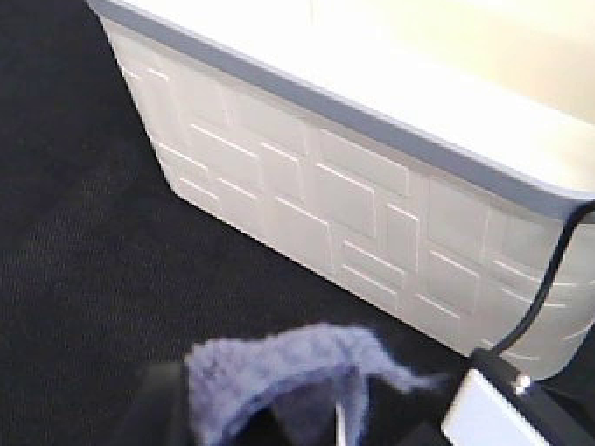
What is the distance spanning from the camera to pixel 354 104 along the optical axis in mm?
396

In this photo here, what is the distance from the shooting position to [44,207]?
593mm

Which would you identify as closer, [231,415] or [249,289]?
[231,415]

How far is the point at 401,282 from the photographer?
49.0 cm

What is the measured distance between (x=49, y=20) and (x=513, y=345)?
0.462m

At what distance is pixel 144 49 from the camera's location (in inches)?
18.20

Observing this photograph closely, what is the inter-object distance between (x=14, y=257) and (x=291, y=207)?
204 mm

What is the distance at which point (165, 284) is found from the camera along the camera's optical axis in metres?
0.551

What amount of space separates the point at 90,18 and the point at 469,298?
16.24 inches

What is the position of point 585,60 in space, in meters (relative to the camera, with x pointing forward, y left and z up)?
(0.569, -0.179, 0.103)

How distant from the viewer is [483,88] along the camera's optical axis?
0.623 meters

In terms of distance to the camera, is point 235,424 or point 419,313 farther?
point 419,313

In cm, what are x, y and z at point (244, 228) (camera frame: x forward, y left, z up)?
(56.0, 3.4, -0.3)

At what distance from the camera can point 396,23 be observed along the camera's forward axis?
2.094 ft

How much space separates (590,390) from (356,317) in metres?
0.131

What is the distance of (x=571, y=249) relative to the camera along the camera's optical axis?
38.9 cm

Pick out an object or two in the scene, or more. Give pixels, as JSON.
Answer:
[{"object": "towel", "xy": [280, 361]}]

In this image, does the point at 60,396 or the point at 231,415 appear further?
the point at 60,396
